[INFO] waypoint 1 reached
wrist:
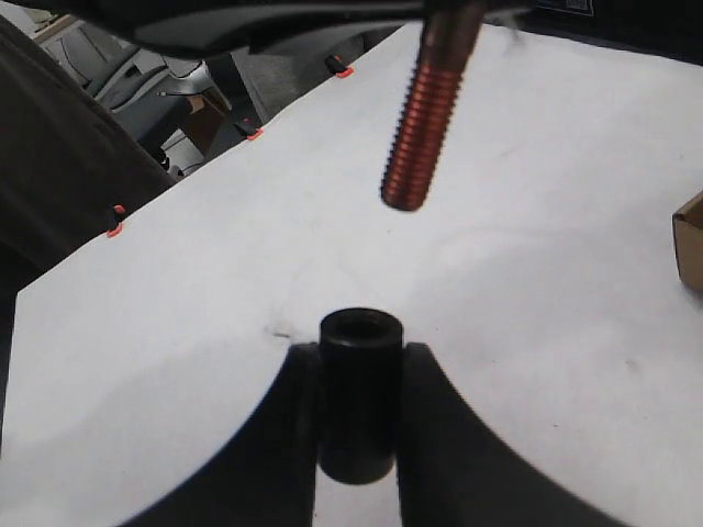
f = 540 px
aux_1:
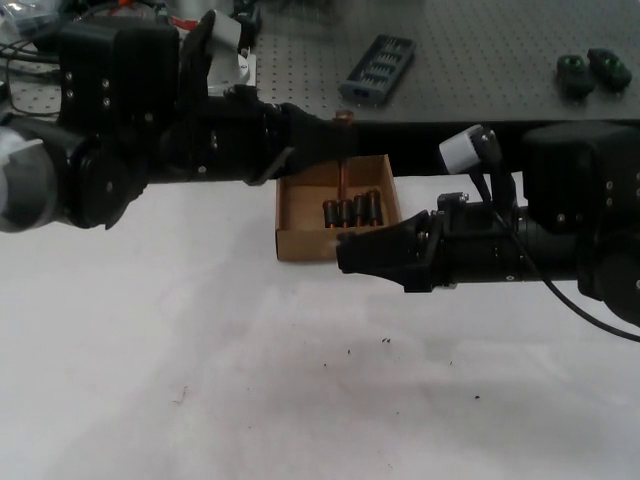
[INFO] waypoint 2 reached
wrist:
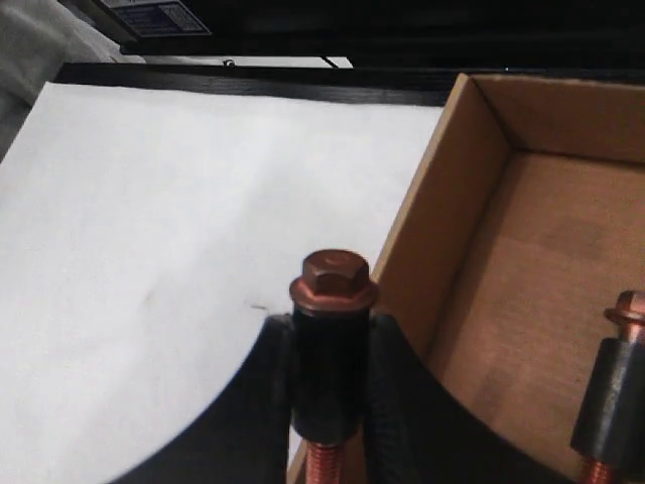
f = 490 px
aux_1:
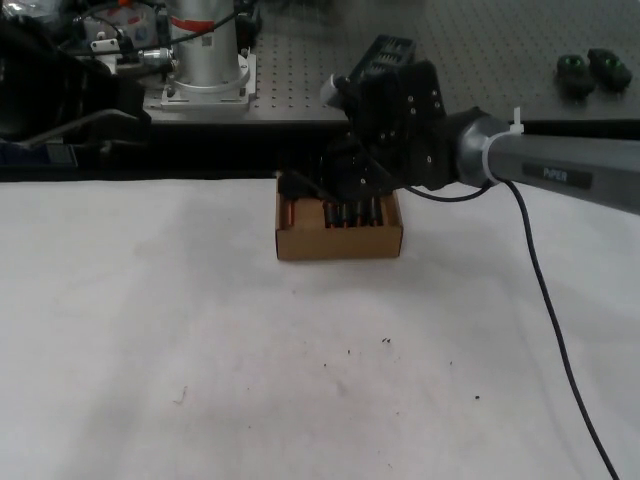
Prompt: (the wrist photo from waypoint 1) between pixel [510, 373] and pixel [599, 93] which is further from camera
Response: pixel [599, 93]

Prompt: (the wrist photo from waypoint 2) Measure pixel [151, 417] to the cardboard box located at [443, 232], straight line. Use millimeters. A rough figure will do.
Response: 168 mm

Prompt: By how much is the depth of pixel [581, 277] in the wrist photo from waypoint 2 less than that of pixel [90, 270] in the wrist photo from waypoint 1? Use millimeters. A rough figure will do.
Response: 376 mm

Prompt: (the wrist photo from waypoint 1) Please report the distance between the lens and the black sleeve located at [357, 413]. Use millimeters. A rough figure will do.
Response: 110 mm

